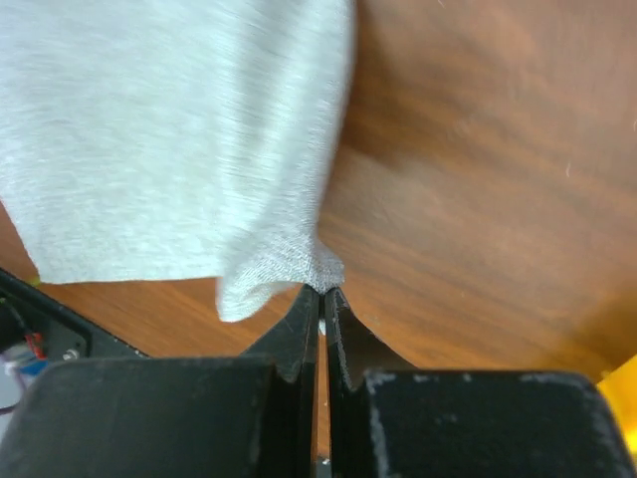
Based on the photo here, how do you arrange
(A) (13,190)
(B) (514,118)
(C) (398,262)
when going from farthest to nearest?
(A) (13,190), (C) (398,262), (B) (514,118)

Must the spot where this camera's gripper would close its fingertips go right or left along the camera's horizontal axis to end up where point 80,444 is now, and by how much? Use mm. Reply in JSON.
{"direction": "left", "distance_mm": 18}

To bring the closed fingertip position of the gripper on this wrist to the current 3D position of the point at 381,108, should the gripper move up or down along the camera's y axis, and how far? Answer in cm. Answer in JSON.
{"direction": "up", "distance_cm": 10.3}

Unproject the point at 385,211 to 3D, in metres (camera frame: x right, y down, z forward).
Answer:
(0.040, -0.023, 0.268)

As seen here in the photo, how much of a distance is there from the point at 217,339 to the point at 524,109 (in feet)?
1.004

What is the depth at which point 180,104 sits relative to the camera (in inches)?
10.92

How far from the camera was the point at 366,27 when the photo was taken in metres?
0.226

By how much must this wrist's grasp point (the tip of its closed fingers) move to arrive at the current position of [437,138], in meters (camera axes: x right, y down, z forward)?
(0.069, -0.083, 0.090)

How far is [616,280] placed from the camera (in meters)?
0.243

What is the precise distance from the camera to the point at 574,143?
0.220 meters

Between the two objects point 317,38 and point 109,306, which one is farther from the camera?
point 109,306

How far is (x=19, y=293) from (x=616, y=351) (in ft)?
1.804

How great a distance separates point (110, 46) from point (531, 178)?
297 millimetres

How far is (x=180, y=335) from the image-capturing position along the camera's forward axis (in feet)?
1.237

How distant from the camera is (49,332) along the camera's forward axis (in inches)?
16.55

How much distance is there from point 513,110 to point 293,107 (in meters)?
0.131

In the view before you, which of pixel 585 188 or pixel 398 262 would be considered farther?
pixel 398 262

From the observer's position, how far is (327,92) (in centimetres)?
23.5

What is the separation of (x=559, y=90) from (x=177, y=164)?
25.7 cm

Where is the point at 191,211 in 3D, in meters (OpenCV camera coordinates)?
(-0.107, -0.027, 0.310)

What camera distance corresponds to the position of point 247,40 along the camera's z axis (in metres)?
0.241

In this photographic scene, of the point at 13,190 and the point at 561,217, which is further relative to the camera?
the point at 13,190

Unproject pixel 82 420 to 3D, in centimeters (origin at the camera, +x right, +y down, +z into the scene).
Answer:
(-2.0, 1.4, 3.1)

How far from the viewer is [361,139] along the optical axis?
253 mm

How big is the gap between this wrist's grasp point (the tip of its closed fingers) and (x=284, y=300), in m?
0.179

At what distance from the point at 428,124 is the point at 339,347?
0.620 feet

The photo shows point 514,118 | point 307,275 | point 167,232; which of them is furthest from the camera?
point 167,232
